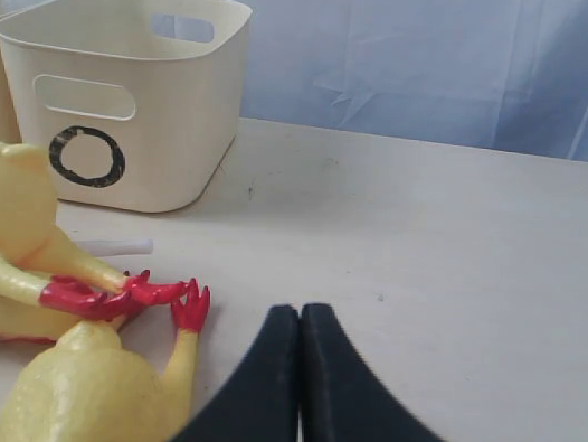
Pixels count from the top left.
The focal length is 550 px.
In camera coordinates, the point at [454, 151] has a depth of sixty-eight centimetres.
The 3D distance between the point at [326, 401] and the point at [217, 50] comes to forty centimetres.
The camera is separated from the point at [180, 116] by forty-four centimetres.
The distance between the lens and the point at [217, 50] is forty-four centimetres.
